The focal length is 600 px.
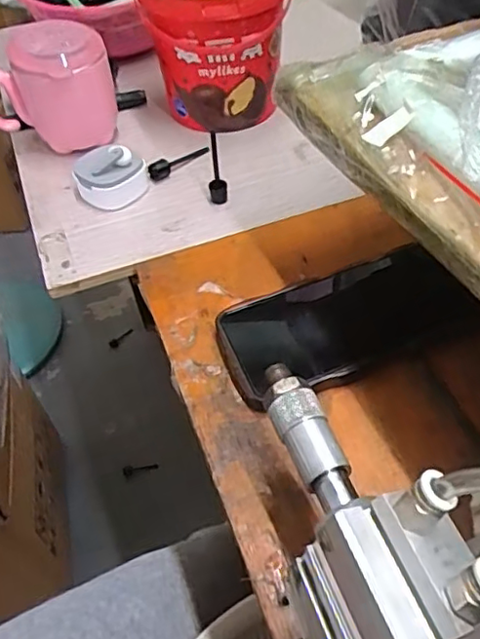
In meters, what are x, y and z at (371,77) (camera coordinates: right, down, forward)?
(0.069, -0.128, 0.307)

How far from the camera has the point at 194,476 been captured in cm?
109.9

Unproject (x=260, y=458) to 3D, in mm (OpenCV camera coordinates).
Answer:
(11, 77, 337)

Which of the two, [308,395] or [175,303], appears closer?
[308,395]

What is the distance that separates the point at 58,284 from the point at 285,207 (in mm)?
187

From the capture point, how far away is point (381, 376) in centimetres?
37.2

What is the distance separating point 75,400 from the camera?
1.252m

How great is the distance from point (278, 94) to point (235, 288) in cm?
13.4

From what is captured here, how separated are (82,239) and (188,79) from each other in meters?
0.174

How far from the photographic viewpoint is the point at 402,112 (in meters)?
0.287

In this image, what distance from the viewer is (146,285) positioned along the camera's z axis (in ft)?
1.424

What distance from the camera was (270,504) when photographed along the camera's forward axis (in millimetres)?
319

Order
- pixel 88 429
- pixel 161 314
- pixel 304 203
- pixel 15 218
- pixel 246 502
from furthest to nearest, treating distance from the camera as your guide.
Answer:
pixel 15 218 > pixel 88 429 > pixel 304 203 > pixel 161 314 > pixel 246 502

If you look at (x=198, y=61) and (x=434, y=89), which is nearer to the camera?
(x=434, y=89)

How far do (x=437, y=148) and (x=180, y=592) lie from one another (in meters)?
0.390

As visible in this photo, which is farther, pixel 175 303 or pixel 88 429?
pixel 88 429

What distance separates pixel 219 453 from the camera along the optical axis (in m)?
0.340

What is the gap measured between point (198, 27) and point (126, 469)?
2.794 ft

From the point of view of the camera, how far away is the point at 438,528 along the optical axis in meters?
0.213

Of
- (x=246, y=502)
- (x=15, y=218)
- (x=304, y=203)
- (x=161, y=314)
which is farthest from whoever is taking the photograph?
(x=15, y=218)

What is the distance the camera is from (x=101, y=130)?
52.9cm

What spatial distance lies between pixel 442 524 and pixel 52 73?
443 millimetres

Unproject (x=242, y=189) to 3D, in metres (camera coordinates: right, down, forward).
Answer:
(0.002, -0.109, 0.498)
